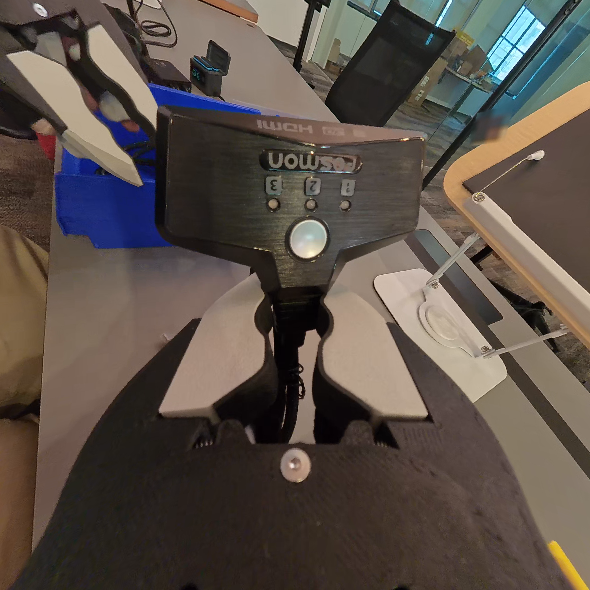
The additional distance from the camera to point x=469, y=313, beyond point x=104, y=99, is 24.6cm.
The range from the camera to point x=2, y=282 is 25.4cm.
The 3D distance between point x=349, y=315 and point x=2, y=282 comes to 35.9cm.
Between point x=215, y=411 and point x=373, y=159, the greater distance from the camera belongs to point x=373, y=159.
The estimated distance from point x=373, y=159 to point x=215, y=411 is 9.1cm.
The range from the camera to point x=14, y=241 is 28.3cm.
